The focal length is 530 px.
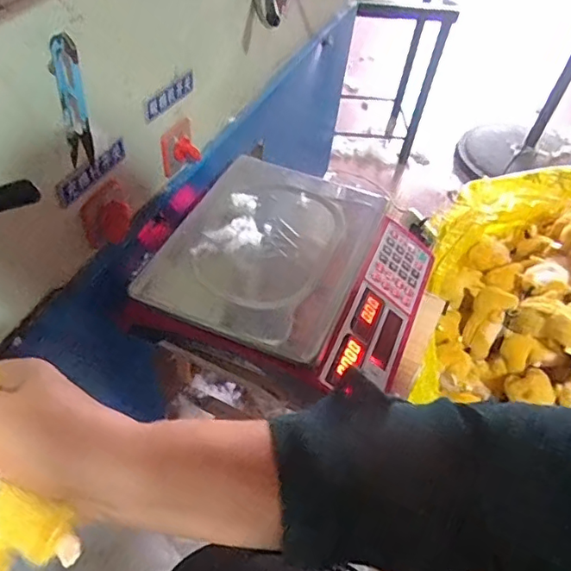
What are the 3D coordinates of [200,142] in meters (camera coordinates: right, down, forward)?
(-0.117, -0.197, 0.736)

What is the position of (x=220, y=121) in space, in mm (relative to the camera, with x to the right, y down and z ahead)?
(-95, -240, 780)

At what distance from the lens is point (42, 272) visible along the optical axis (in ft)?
1.757

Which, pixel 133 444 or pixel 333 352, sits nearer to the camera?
pixel 133 444

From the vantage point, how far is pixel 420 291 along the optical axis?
2.336ft

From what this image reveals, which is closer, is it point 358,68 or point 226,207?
point 226,207

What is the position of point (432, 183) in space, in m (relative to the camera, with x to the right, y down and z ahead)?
(0.473, -0.329, 1.715)

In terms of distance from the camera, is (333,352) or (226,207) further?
(226,207)

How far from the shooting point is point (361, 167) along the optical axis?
5.536 ft

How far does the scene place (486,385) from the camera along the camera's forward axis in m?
1.111

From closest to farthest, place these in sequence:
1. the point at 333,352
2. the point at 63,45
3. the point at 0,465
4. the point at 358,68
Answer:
1. the point at 0,465
2. the point at 63,45
3. the point at 333,352
4. the point at 358,68

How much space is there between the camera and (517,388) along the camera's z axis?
3.353ft

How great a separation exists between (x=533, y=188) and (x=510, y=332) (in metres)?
0.430

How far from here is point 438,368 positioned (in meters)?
1.012

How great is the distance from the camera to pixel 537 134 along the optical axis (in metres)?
1.717

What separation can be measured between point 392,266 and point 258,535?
1.598ft

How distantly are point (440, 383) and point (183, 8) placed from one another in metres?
0.762

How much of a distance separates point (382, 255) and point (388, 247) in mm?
21

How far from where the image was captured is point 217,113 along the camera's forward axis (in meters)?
0.768

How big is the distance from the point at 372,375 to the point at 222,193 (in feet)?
0.964

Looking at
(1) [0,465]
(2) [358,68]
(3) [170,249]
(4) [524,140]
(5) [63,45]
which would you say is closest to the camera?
(1) [0,465]

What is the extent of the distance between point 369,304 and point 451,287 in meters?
0.577

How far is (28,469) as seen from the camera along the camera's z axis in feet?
0.782
